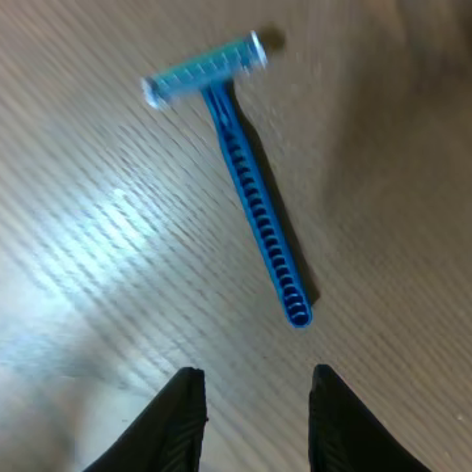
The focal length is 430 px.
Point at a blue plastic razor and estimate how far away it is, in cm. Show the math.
Position in the image: (203, 76)
Edge pixels: (197, 57), (311, 320)
Apparent span = sqrt((311 - 197)**2 + (320 - 57)**2) = 287 px
Actual span ~ 11.3 cm
Distance from the camera = focal length * actual span / apparent span = 430 * 11.3 / 287 = 16.9 cm
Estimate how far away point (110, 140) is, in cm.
17.4
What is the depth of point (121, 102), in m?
0.17
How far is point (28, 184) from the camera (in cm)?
18.1
